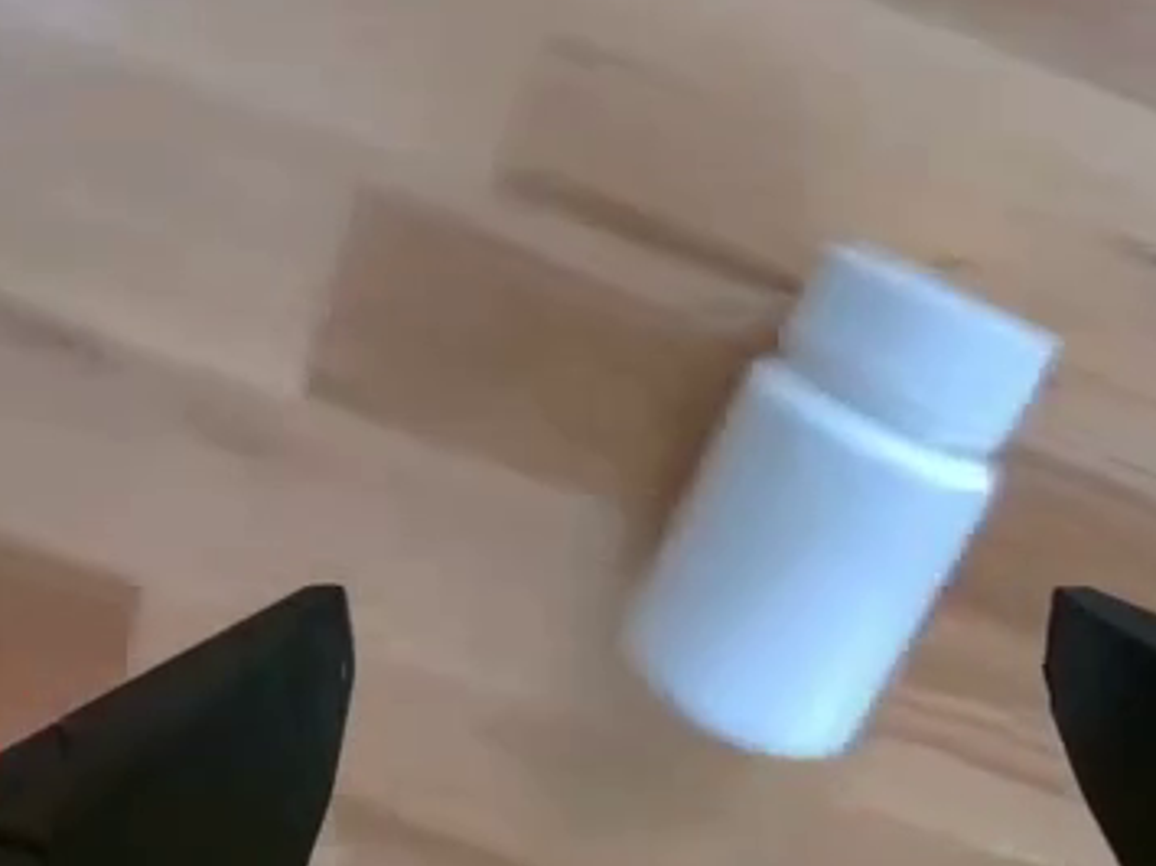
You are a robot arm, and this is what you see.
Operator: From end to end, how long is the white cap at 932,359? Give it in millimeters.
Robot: 34
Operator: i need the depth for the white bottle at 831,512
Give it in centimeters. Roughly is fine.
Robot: 14
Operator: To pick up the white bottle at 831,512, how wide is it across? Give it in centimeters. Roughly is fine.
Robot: 4
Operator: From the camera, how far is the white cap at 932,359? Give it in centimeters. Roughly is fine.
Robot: 14
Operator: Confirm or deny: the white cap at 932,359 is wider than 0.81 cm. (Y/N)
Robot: Y
